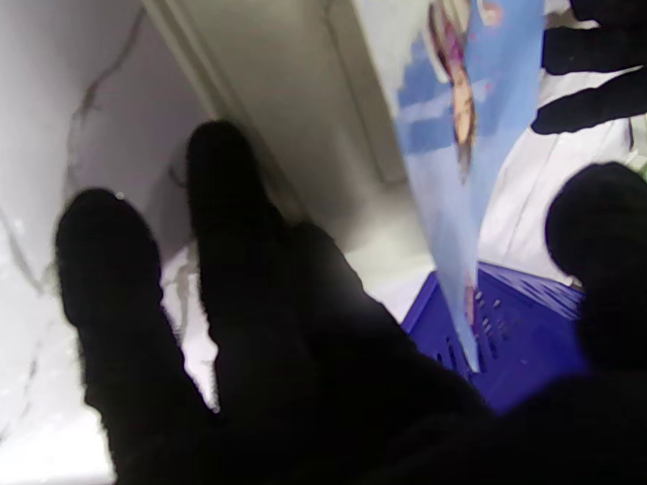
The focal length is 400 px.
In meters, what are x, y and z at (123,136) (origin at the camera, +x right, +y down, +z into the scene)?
(-0.051, -0.027, 0.103)

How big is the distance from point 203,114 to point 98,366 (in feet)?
0.230

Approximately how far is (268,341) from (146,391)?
25mm

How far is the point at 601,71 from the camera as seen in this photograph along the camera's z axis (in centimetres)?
19.4

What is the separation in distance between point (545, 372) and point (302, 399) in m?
0.180

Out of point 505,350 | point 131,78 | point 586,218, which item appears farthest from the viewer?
point 505,350

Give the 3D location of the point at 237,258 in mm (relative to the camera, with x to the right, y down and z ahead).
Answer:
(-19, 4, 87)

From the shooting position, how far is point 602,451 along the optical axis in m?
0.044

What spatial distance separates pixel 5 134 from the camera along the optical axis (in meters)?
0.088

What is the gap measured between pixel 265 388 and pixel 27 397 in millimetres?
91

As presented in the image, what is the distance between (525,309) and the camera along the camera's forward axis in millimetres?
213

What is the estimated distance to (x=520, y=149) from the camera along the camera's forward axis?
0.236 meters

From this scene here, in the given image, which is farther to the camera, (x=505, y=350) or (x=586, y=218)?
(x=505, y=350)

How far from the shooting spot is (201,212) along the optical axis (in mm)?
93

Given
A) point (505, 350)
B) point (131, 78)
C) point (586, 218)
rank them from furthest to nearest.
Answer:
1. point (505, 350)
2. point (131, 78)
3. point (586, 218)

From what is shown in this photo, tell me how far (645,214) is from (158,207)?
0.115 m

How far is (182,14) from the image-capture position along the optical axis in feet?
0.293

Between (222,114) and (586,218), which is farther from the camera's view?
(222,114)

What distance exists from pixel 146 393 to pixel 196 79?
74 millimetres

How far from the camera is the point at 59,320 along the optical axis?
0.373ft

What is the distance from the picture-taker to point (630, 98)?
18.8 cm

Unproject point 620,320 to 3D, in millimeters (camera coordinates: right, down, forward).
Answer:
(47, 12, 61)
